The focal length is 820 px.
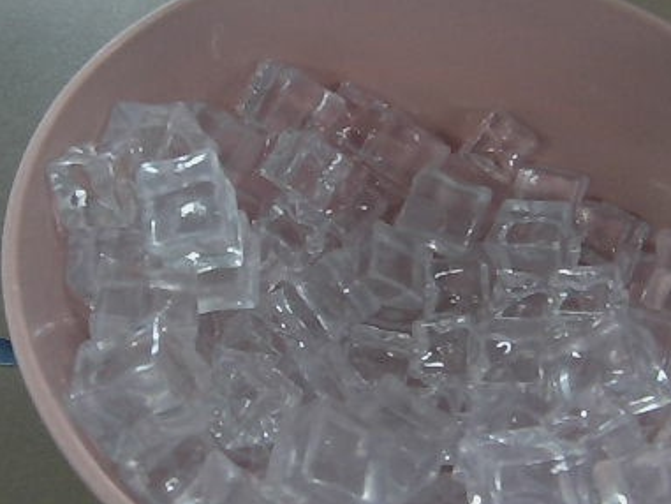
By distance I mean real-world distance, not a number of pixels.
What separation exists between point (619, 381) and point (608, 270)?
0.132 feet

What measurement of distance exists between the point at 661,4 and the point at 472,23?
0.651 feet

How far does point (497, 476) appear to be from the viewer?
196 millimetres

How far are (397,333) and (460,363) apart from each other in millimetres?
19

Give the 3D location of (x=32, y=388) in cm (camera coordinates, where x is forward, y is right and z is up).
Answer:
(16.0, -6.0, -2.7)

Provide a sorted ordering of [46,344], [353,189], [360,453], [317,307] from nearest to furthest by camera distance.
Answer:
[46,344], [360,453], [317,307], [353,189]

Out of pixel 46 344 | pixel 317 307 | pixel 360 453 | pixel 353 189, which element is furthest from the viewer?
pixel 353 189

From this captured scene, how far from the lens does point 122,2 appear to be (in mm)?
385

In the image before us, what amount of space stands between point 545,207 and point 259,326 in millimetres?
98

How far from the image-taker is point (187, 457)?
18.3 cm

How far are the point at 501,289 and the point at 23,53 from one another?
0.242 metres

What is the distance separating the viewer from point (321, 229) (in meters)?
0.243

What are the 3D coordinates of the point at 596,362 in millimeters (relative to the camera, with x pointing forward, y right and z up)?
(221, 69, -29)

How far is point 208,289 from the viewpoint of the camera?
0.205 meters

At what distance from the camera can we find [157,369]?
18.7cm

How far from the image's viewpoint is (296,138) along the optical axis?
247mm

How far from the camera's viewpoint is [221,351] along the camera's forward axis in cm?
20.7

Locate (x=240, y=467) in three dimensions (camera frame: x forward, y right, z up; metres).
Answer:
(0.186, -0.022, -0.049)

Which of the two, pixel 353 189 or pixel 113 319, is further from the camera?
pixel 353 189

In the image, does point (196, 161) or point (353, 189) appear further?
point (353, 189)

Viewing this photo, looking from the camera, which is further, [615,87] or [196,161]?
[615,87]

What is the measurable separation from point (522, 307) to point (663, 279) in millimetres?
43

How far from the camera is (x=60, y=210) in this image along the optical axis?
199mm
